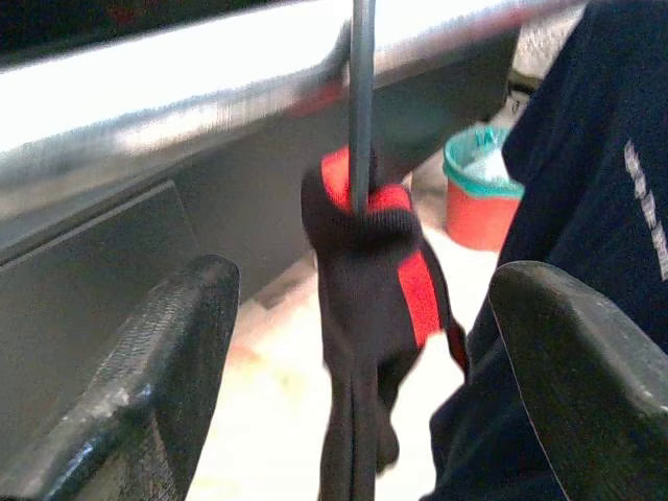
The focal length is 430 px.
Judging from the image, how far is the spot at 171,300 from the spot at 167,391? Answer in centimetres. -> 1.7 cm
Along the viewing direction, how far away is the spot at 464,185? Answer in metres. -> 1.046 m
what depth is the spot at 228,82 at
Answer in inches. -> 3.4 in
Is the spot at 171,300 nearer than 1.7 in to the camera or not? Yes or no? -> no
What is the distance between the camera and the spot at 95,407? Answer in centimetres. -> 5.3 cm
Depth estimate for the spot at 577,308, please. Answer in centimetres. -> 7.2 cm
